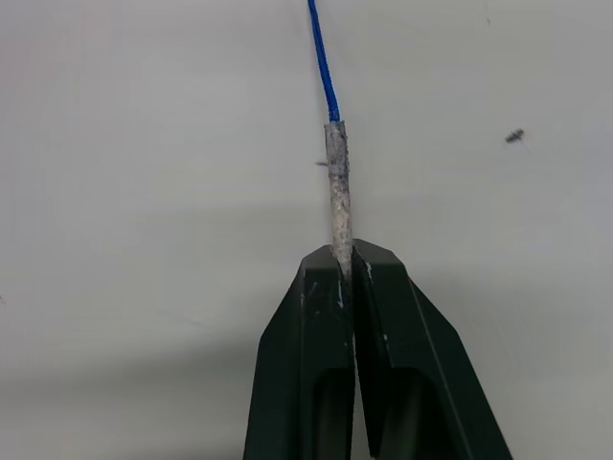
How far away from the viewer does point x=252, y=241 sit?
Roughly 103mm.
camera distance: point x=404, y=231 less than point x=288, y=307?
no
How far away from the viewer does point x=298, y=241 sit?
It's roughly 102mm from the lens.
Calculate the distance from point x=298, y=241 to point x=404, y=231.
~29mm
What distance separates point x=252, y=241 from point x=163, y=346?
Around 35mm.
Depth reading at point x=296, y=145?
Approximately 111mm.
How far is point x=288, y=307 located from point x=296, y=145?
Estimated: 56mm.
